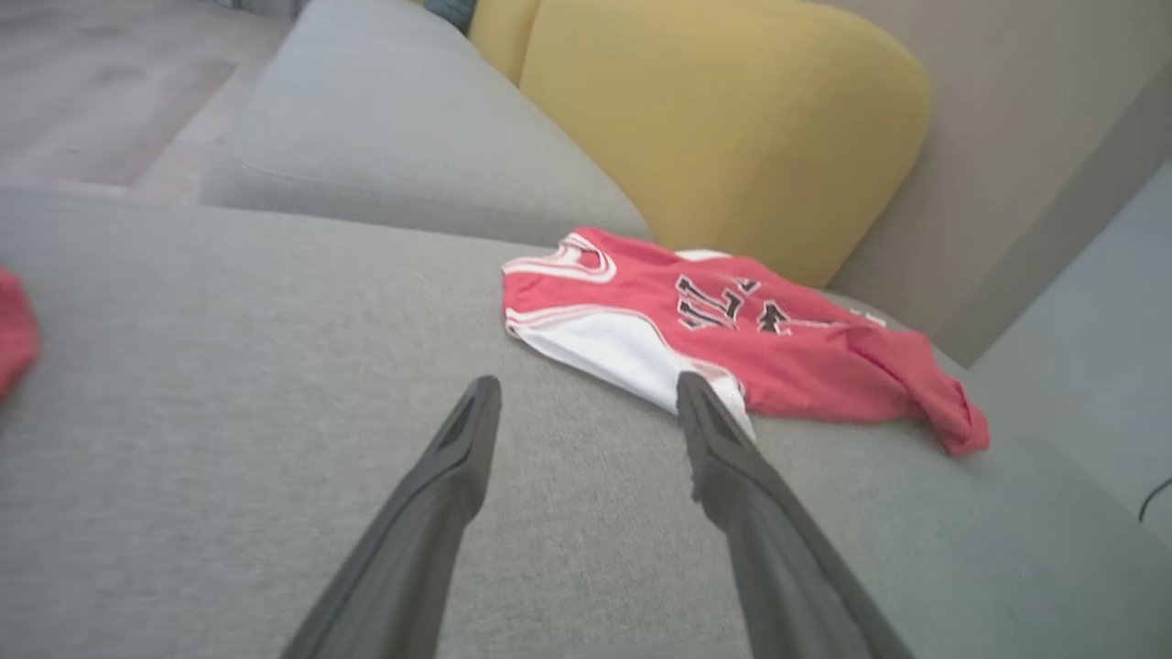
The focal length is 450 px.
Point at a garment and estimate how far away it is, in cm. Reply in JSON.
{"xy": [620, 318], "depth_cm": 25.9}
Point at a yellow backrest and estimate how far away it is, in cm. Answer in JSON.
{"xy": [743, 103], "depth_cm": 59.1}
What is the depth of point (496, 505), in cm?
17.8
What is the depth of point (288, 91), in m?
0.575
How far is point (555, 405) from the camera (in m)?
0.231
